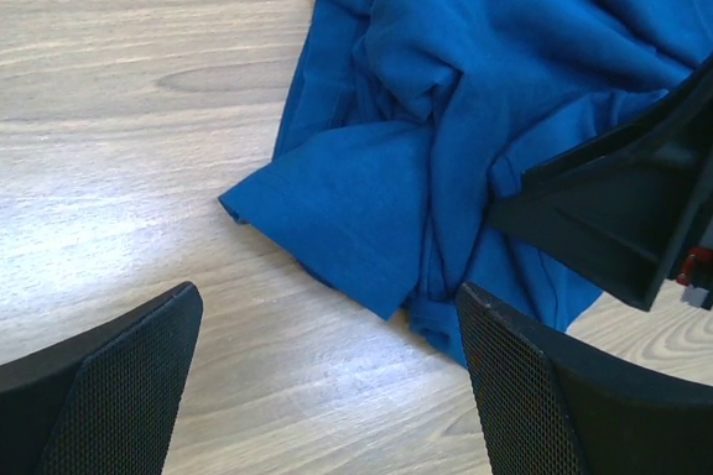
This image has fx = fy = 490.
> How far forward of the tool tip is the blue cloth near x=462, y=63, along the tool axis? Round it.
0.13 metres or so.
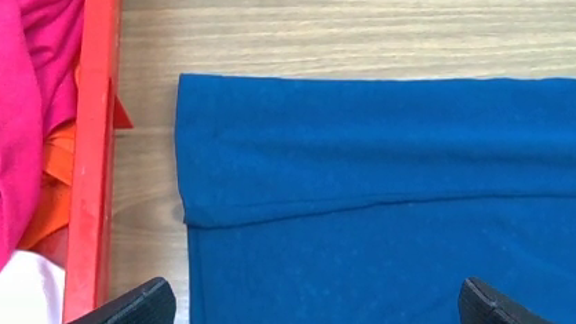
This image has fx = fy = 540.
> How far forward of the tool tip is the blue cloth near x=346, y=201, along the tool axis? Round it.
0.14 metres or so.
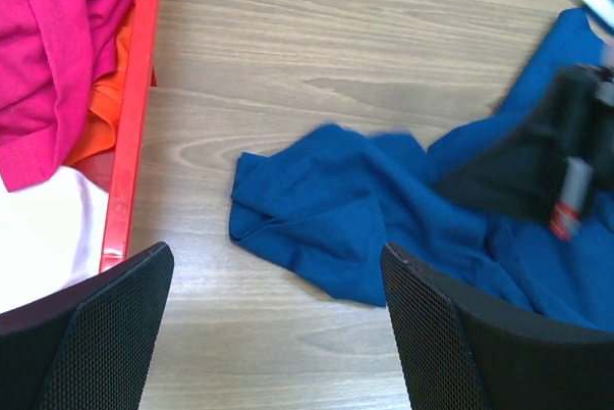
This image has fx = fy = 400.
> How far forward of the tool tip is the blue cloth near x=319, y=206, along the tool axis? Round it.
0.11 metres or so.
